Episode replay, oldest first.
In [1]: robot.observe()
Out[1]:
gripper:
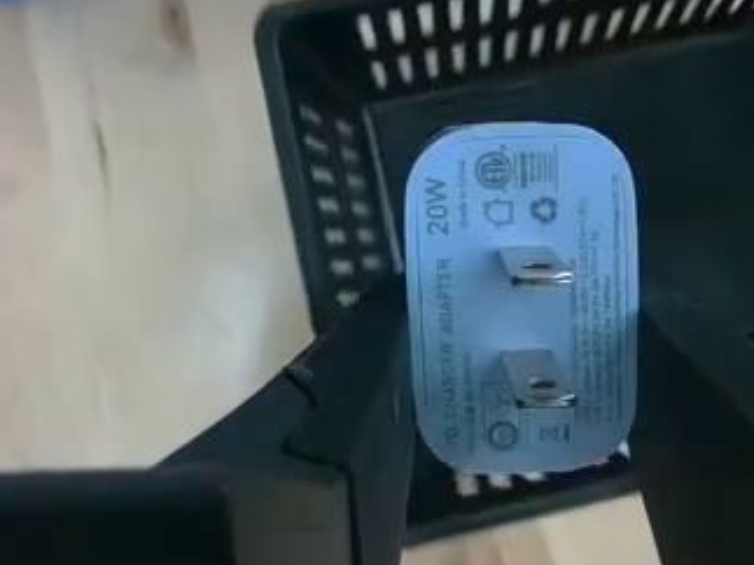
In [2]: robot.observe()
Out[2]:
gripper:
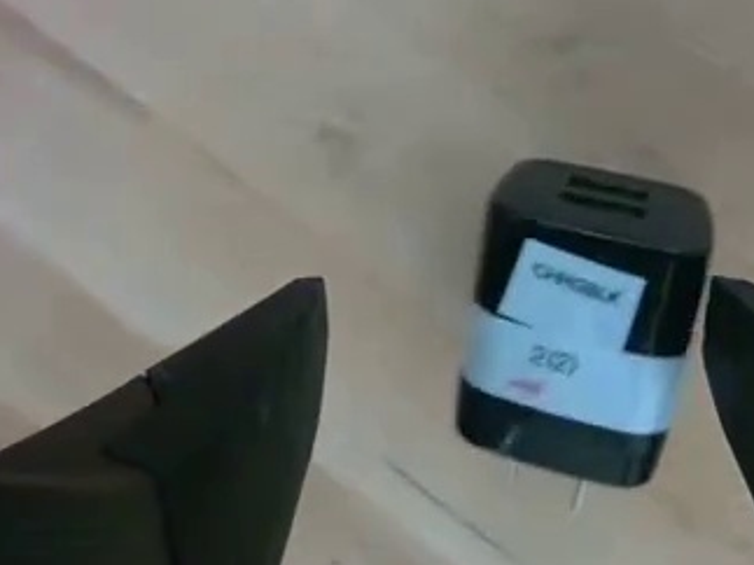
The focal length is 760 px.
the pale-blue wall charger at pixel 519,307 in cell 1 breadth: 2.8 centimeters
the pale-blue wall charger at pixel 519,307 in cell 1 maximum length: 4.3 centimeters
